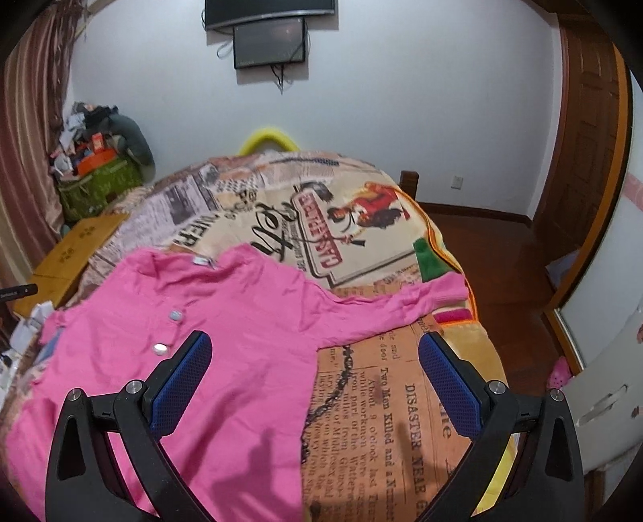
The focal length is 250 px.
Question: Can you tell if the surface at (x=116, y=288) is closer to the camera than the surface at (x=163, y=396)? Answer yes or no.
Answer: no

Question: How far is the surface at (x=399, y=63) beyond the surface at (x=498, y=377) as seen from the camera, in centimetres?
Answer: about 80.5 centimetres

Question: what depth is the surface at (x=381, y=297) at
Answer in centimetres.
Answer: about 33.7 centimetres

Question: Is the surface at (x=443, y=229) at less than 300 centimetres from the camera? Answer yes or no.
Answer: yes

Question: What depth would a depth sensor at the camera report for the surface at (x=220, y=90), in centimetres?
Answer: about 113.9 centimetres

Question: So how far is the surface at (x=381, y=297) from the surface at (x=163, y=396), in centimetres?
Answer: about 31.0 centimetres

